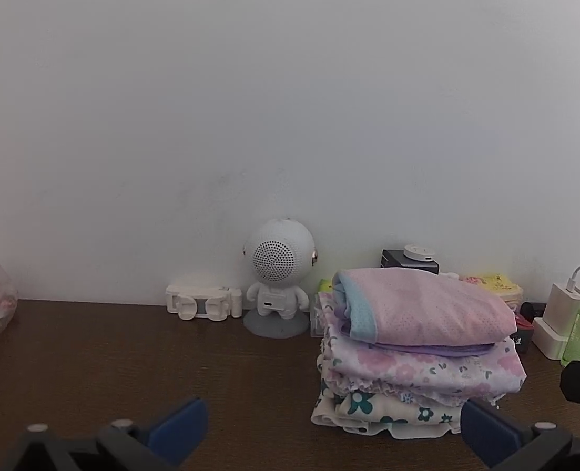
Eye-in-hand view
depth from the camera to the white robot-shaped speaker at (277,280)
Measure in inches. 17.3
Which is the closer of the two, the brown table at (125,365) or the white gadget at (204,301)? brown table
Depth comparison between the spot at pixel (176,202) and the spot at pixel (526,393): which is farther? spot at pixel (176,202)
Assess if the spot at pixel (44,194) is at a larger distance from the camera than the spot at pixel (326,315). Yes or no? Yes
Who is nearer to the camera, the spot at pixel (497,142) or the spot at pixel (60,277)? spot at pixel (497,142)
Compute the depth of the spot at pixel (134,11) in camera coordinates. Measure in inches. 16.8
